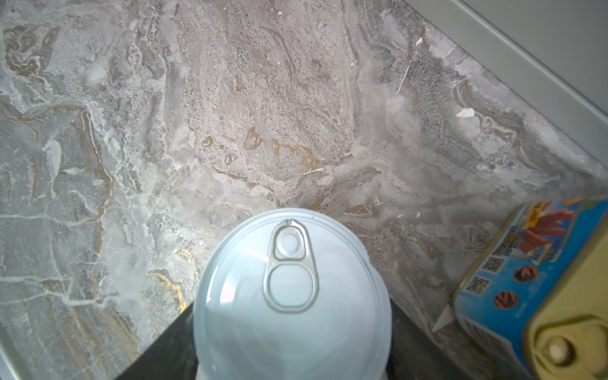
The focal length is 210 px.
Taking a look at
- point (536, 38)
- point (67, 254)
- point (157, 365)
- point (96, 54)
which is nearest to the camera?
point (157, 365)

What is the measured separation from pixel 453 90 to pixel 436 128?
1.25 inches

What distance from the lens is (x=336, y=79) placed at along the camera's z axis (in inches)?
6.35

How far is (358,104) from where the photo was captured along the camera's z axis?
15.8 centimetres

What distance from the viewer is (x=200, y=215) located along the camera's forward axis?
15.0 centimetres

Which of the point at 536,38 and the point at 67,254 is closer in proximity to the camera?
the point at 536,38

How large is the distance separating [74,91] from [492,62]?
318 millimetres

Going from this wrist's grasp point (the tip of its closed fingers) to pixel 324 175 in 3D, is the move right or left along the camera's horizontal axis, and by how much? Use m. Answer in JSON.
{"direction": "right", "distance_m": 0.026}

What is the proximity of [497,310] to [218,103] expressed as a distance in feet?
0.67

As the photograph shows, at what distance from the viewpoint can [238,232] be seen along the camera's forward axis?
8.9 centimetres

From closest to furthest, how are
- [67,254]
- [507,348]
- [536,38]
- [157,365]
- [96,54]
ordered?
[157,365] < [507,348] < [536,38] < [67,254] < [96,54]

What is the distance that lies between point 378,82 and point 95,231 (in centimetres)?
23.0

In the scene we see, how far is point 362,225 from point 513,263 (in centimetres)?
7.9

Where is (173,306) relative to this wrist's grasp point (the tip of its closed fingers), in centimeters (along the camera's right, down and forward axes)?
(-7.6, 2.5, 4.7)

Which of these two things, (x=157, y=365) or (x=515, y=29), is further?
(x=515, y=29)

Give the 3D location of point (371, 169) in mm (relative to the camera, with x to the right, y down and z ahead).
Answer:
(58, -11, 150)

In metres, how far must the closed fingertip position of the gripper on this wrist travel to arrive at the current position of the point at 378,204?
0.09

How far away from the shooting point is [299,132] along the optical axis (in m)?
0.16

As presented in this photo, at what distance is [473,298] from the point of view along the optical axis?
119mm

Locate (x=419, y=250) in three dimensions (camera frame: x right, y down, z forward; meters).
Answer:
(0.087, 0.040, 0.140)

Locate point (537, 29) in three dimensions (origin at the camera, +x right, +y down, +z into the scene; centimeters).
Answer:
(14.7, -8.7, 12.6)

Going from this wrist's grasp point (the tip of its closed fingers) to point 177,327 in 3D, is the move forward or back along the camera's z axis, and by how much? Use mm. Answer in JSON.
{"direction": "back", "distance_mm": 20}

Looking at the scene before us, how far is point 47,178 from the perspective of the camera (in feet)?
0.52

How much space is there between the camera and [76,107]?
16.7 centimetres

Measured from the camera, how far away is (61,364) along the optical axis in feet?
0.46

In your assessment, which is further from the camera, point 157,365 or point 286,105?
point 286,105

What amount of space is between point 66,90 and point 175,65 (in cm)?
9.0
